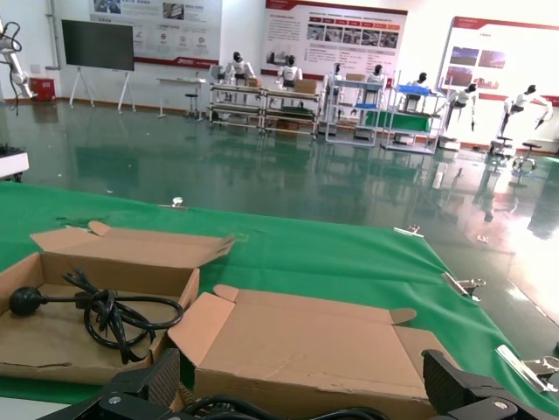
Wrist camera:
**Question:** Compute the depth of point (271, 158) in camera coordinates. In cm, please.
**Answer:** That's 496.7 cm.

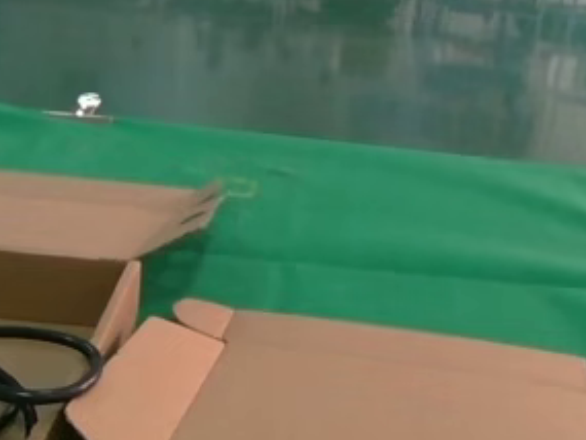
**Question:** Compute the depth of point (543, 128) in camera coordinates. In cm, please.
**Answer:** That's 341.0 cm.

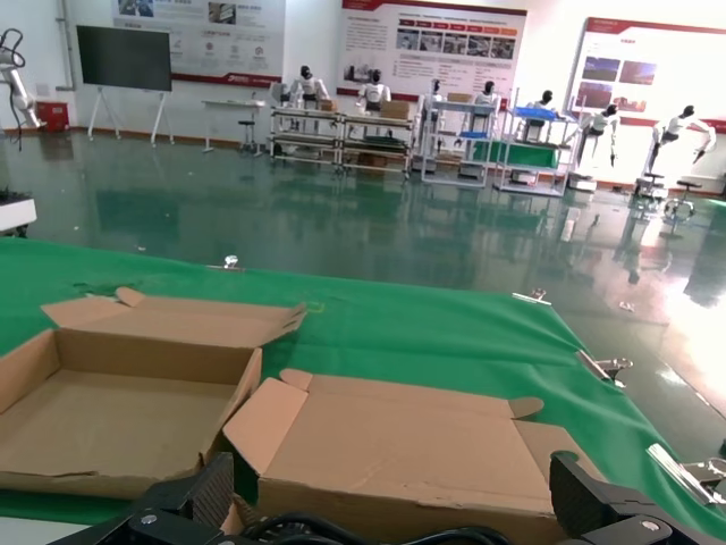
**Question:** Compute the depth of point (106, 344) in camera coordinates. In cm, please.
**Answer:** That's 50.7 cm.

